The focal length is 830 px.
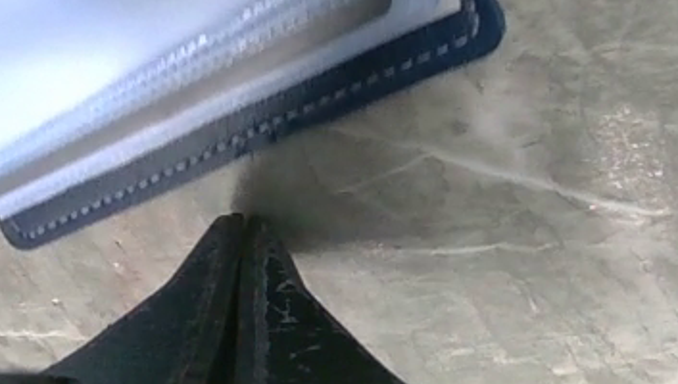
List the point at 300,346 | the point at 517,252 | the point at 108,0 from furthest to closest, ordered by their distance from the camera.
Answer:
the point at 517,252
the point at 108,0
the point at 300,346

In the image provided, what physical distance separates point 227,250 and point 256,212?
0.095ft

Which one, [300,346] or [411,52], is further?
[411,52]

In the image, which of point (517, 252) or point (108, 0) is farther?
point (517, 252)

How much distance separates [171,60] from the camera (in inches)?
4.93

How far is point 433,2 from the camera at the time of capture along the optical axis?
11.8cm

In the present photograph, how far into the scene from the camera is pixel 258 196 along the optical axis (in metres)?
0.148

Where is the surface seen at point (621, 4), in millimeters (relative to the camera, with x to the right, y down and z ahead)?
(39, -26, 115)

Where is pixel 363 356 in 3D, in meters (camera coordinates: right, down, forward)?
(0.002, 0.017, 0.088)

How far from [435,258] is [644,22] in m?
0.053

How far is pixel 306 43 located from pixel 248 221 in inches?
1.36

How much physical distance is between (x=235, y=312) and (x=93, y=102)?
5.0cm

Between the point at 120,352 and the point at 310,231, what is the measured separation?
0.068 meters

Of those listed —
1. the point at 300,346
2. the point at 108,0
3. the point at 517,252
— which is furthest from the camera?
the point at 517,252

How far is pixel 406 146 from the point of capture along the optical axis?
13.5 centimetres

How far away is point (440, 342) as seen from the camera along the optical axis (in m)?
0.156

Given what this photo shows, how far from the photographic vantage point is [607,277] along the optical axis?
0.140 meters

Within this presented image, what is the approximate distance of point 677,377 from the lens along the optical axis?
147mm

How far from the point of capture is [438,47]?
0.404 ft

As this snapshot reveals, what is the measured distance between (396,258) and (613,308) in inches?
1.45

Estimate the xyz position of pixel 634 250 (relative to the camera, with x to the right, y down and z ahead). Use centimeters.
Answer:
(4.7, 0.9, 13.6)

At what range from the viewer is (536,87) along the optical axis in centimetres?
12.5
